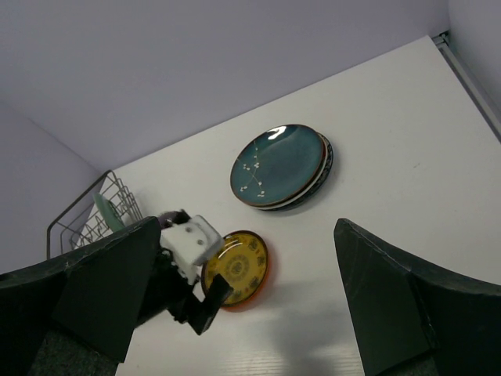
Q1. Looking at the small teal-patterned plate located at column 279, row 164, how wide is it?
A: 16.5 in B: 8.3 in
A1. B

Q2. What's the depth to the small teal-patterned plate located at column 279, row 164?
A: 26.4 in B: 16.2 in
A2. A

Q3. how far away is the yellow patterned plate located at column 243, row 262 from the camera in this shot
A: 75.9 in B: 136.6 in C: 23.4 in D: 42.2 in
A3. C

